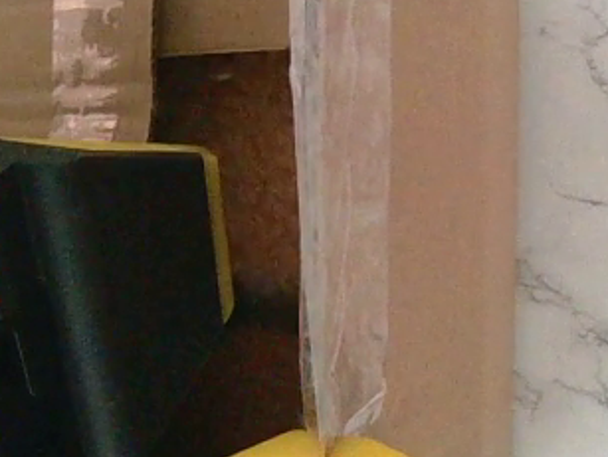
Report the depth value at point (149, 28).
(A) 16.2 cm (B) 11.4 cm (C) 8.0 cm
A
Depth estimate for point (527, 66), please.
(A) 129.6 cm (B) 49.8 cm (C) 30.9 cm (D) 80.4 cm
C
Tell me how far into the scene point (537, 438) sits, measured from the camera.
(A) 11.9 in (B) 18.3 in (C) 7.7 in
A
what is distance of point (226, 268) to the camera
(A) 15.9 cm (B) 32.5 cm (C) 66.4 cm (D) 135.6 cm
A
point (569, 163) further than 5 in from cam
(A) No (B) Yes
B
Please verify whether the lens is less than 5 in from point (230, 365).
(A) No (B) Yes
A
